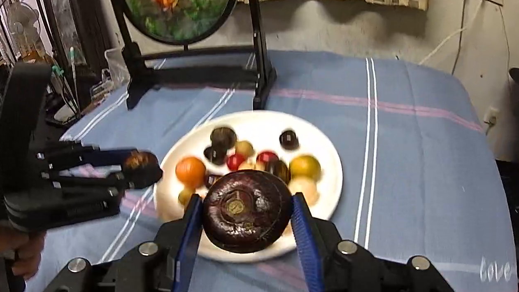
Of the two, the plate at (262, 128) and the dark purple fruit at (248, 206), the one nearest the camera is the dark purple fruit.
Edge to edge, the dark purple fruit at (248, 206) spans 4.0 cm.
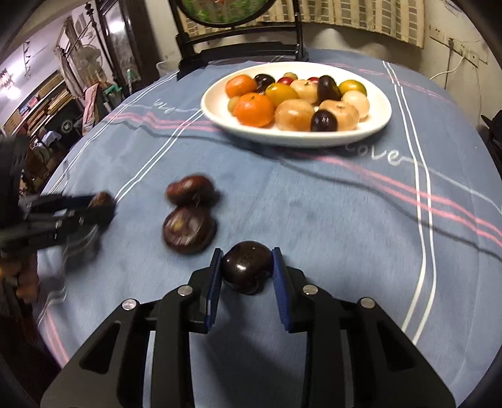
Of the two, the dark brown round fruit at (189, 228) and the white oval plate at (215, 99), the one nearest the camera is the dark brown round fruit.
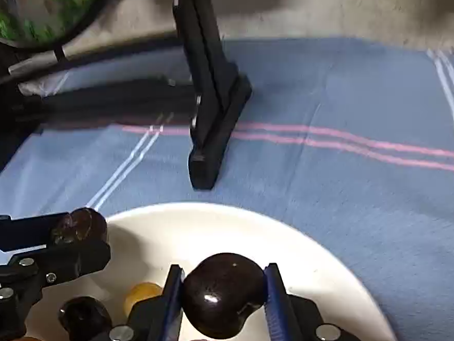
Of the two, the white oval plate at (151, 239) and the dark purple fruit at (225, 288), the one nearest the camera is the dark purple fruit.
